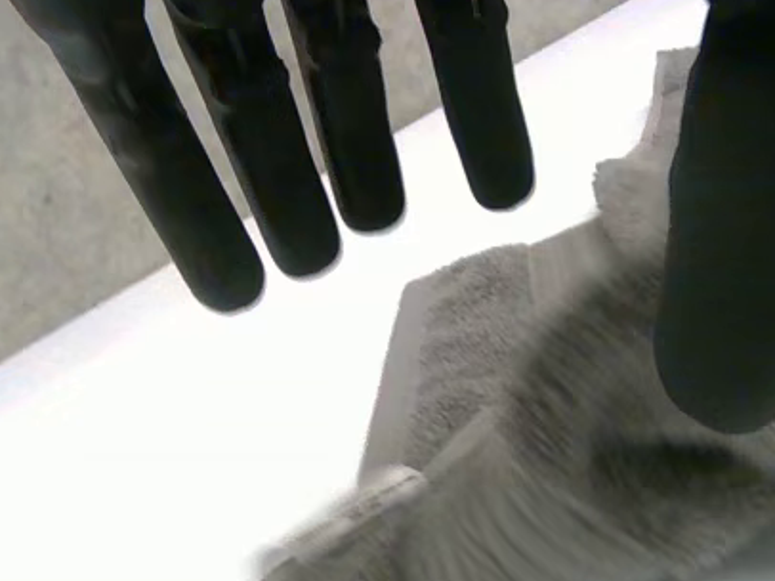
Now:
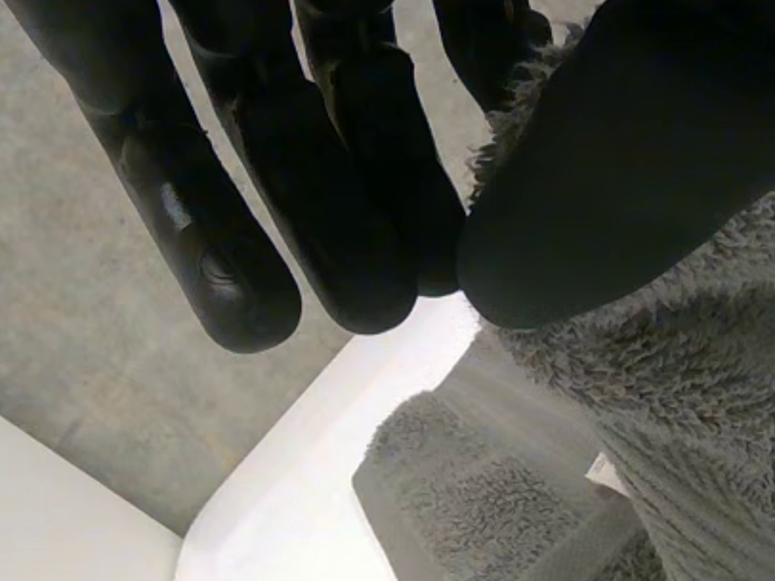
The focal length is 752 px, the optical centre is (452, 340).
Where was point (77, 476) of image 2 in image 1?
out of view
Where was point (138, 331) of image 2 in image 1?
out of view
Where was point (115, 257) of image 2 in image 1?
out of view
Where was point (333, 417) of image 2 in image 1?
out of view
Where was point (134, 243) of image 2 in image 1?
out of view
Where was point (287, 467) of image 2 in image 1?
out of view
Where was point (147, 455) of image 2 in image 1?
out of view
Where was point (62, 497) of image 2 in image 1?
out of view
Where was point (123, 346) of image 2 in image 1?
out of view
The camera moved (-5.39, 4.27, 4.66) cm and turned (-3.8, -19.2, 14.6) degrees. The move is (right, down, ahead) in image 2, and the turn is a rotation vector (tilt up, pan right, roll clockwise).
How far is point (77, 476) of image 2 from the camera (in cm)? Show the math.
Same point in image 1: out of view, so can't triangulate
Depth by eye ≈ 66.0 cm
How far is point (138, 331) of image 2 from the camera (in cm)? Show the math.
Same point in image 1: out of view, so can't triangulate
Depth by eye ≈ 67.2 cm
